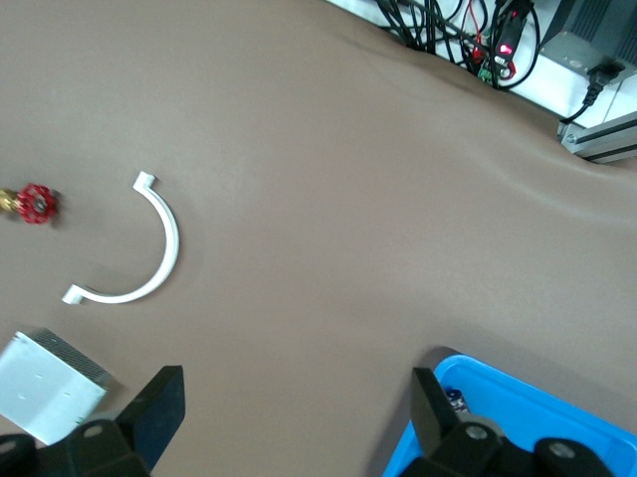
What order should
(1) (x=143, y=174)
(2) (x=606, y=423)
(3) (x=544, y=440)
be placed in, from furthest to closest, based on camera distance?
(2) (x=606, y=423)
(1) (x=143, y=174)
(3) (x=544, y=440)

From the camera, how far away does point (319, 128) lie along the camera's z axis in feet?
1.736

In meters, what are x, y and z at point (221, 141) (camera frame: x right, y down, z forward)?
(-0.136, -0.137, 0.522)

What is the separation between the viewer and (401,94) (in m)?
0.534

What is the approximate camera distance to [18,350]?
476mm

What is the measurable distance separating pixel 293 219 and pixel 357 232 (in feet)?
0.299

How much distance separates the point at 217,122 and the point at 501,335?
0.498 metres

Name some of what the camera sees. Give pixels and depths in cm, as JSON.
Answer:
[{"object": "grey metal box", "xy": [45, 389], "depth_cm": 47.8}, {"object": "tray", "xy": [517, 418], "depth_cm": 55.1}]

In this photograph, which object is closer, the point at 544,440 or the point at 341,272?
the point at 544,440

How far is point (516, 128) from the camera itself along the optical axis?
1.782 feet

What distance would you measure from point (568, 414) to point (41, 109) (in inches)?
32.48

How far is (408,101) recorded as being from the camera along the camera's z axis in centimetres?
53.5

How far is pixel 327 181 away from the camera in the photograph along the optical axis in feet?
1.745

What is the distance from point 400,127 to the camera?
535mm

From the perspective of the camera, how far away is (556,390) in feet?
1.829

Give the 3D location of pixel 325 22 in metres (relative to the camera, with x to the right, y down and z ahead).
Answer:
(0.006, -0.302, 0.525)

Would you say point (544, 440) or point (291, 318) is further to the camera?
point (291, 318)

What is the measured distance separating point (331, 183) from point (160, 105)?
25.3 cm
